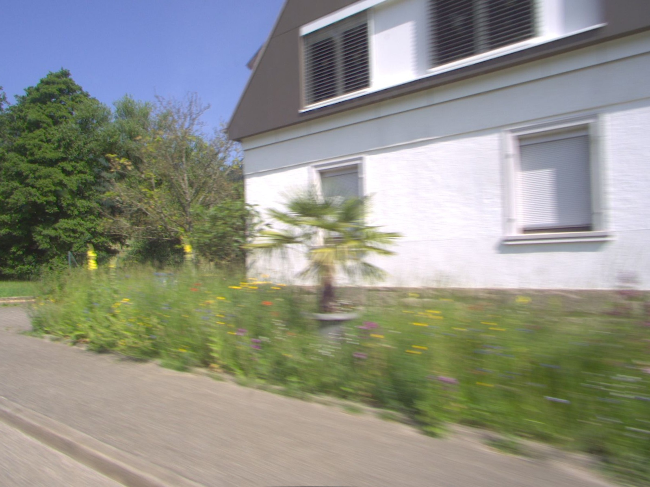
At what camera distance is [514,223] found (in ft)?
21.5

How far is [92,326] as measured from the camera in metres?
6.08

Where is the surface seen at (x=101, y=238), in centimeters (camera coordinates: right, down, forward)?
(-2324, -54, 4058)

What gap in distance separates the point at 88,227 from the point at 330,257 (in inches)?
1949

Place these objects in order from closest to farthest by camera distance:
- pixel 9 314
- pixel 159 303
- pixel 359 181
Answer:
pixel 159 303 < pixel 359 181 < pixel 9 314

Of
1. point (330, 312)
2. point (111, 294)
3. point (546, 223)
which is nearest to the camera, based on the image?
point (330, 312)

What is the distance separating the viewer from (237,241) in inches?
360

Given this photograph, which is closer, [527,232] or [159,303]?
[159,303]

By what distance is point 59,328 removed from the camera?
6.55 meters

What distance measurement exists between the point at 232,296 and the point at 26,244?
46.5 meters

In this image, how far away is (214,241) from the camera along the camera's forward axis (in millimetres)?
9259

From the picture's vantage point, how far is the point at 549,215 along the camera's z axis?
6.45 m

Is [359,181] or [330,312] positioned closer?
[330,312]

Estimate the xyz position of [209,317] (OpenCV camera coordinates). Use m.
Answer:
(-1.48, 0.91, 5.03)

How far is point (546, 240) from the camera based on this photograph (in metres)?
6.26

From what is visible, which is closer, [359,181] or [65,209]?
[359,181]

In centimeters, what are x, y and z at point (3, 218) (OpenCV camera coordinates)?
(-3041, -225, 3664)

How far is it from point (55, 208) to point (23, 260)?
5.76 m

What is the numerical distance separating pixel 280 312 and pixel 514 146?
459cm

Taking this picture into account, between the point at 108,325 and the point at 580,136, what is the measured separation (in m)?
7.59

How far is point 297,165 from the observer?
29.2 ft

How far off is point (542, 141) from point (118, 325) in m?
7.03

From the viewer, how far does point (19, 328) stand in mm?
7151
